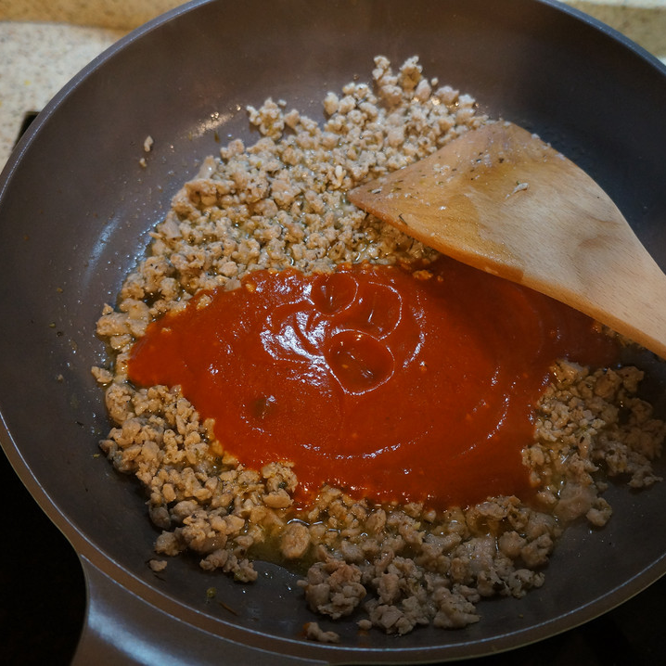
What's the actual width across the ground meat? [millimetres] -> 175
Check the length of the red sauce pool. [millimetres] -> 160
Find the distance between the red sauce pool and the camera. [millimetres] -> 261
depth of the ground meat
[millimetres] -> 245
How far is the ground meat at pixel x=337, y=526 away from the red sauce pool at pixel x=373, y=374? [millimetres] -> 51
